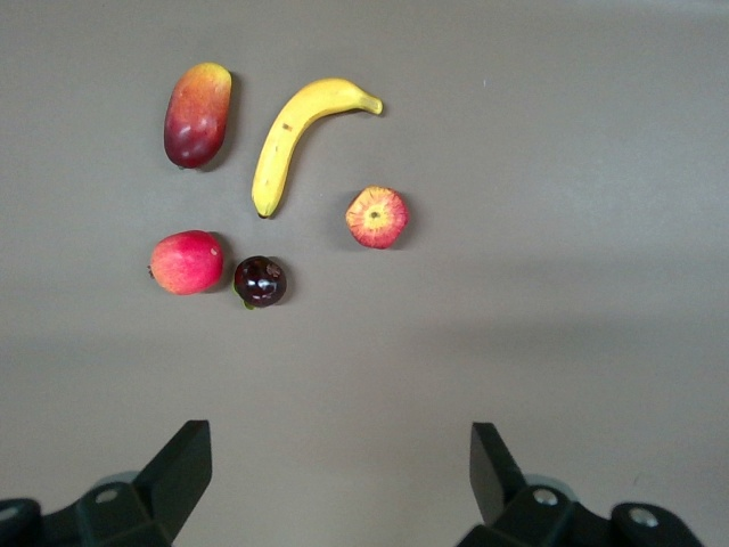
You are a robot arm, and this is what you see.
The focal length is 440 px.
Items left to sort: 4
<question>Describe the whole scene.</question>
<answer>Several pieces of fruit, including a banana, lie spread out on a plain grey surface. Two black gripper fingers reach in from the bottom corners of the view. The rest of the surface is empty.</answer>
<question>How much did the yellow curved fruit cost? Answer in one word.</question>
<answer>Unknown</answer>
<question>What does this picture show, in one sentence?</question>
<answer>It shows a few pieces of fruit on a grey surface, seen from above a black gripper.</answer>
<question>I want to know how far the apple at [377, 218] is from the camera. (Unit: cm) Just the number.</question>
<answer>47.5</answer>
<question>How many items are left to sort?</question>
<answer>There are 4 items left to sort.</answer>
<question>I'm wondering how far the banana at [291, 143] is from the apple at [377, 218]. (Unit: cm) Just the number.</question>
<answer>13.5</answer>
